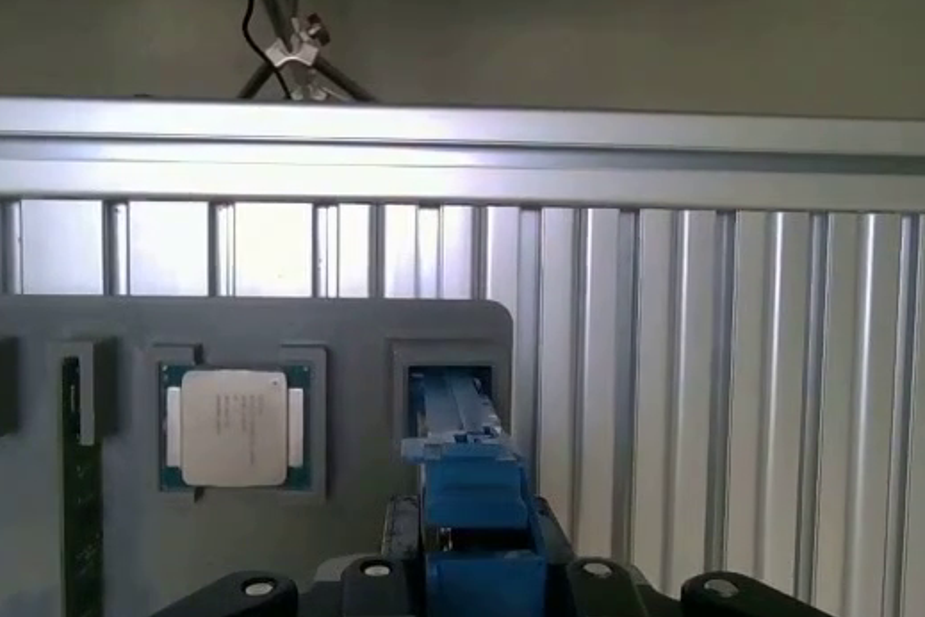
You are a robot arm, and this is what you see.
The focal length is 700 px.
Operator: How far away does the plate sit from the point where this was shot, in centimeters? Just the number.
Robot: 25.6
Operator: How far should the jaws open to grab the square silver processor chip, in centimeters? Just the number.
Robot: 3.7
Operator: Given the green memory stick and the blue carrier, return the one farther from the camera.
Robot: green memory stick
Operator: depth from camera for the square silver processor chip
Report lengths in centimeters. Just the number.
Robot: 24.7
